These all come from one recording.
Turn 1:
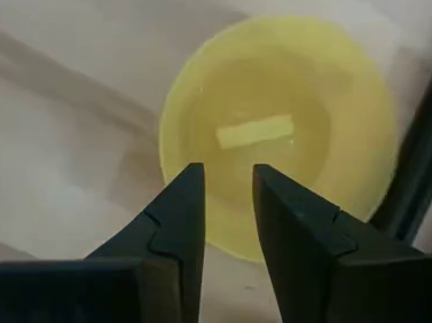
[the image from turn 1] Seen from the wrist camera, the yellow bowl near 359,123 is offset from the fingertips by eight centimetres right.
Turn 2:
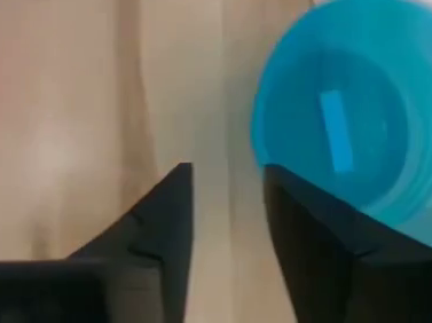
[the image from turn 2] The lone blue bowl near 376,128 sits fourteen centimetres from the gripper's fingertips.
